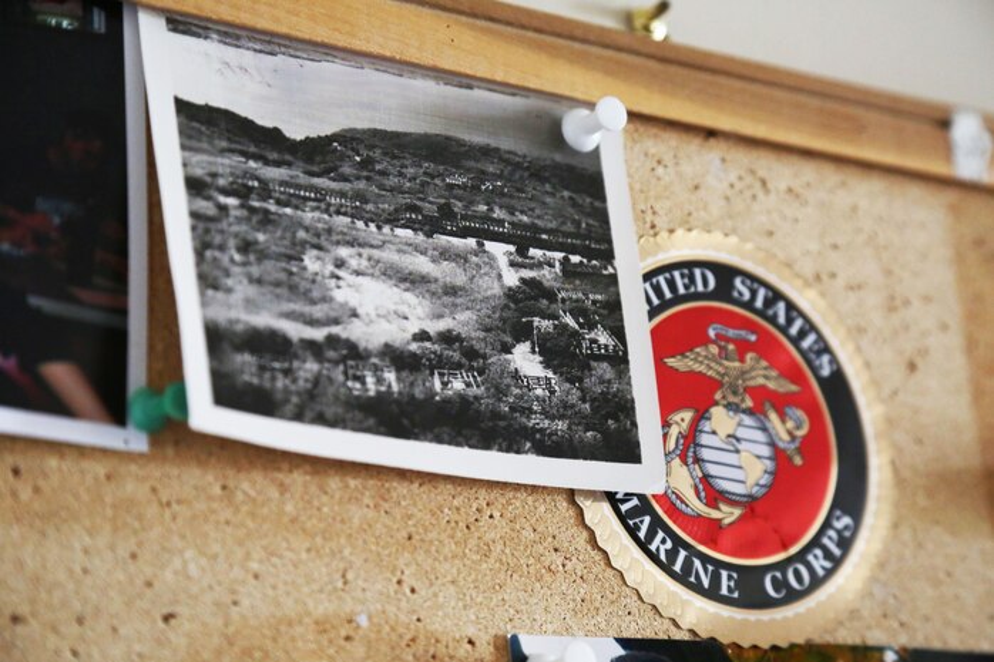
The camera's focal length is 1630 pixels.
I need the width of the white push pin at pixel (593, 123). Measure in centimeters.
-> 0.9 cm.
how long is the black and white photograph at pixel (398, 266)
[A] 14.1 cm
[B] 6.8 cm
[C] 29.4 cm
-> [A]
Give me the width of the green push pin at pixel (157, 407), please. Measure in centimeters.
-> 0.9 cm.
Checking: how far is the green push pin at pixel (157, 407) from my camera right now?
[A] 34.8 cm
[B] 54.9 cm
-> [A]
